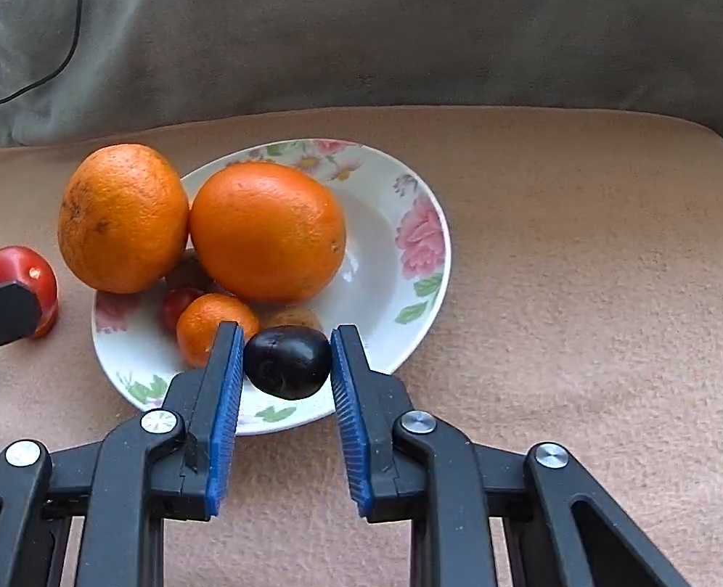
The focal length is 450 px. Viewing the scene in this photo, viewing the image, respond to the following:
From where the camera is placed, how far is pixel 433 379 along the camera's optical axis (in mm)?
186

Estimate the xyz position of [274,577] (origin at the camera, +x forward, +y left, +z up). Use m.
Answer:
(0.141, 0.026, -0.108)

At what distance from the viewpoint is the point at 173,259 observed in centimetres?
18.8

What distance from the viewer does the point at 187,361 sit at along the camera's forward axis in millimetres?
184

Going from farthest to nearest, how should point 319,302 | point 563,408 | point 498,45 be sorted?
point 498,45, point 319,302, point 563,408

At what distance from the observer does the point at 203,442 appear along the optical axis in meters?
0.075

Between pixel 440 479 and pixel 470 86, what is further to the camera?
pixel 470 86

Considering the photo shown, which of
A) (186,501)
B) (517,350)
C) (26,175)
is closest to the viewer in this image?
(186,501)

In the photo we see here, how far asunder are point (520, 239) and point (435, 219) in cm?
5.6

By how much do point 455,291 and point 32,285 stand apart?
0.178 m

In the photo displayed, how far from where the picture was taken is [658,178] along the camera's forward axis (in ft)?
0.748

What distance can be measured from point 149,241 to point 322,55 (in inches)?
6.73

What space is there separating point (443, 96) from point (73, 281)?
279 mm

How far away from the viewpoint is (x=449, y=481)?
7.0 cm

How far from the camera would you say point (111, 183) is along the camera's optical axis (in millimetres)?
162

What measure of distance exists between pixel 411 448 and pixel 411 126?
0.242 m

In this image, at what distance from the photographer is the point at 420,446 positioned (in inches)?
3.13

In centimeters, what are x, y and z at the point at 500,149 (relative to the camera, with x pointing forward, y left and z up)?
(25.9, -8.9, 8.5)

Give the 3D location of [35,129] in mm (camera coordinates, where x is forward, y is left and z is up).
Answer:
(333, 319, 155)

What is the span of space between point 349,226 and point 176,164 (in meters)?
0.159

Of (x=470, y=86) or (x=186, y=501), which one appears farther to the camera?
(x=470, y=86)

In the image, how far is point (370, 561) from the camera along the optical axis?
143 millimetres

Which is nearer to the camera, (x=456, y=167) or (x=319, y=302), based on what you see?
(x=319, y=302)
